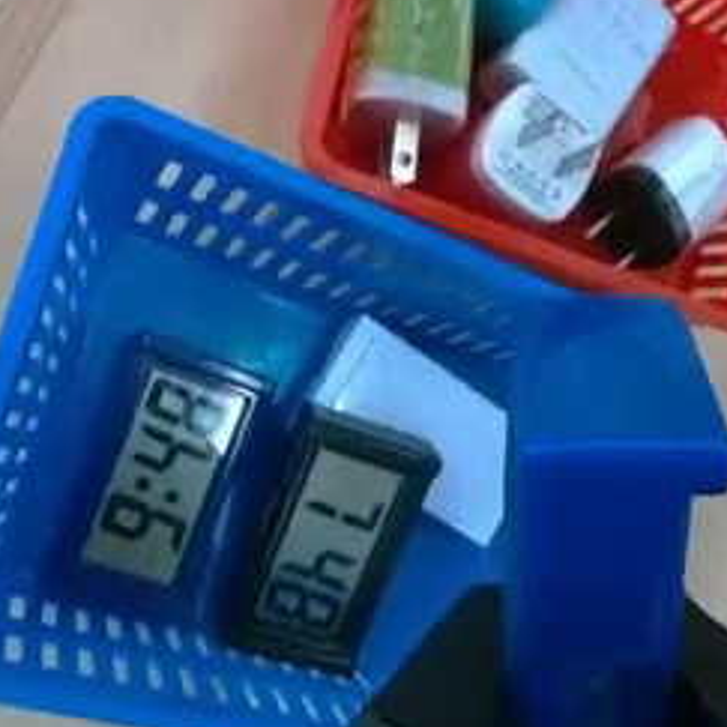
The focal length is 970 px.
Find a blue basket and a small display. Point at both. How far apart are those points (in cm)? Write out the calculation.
Blue basket: pixel (201, 246), depth ≈ 23.1 cm
Small display: pixel (192, 411), depth ≈ 23.0 cm
Gap in the image plane ≈ 3.9 cm
Depth gap = 23.1 - 23.0 = 0.1 cm
Distance = √(gap in the image plane² + depth gap²) = √(3.9² + 0.1²) = 3.9 cm
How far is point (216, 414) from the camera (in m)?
0.233
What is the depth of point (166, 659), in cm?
21.4
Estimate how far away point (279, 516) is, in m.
0.232
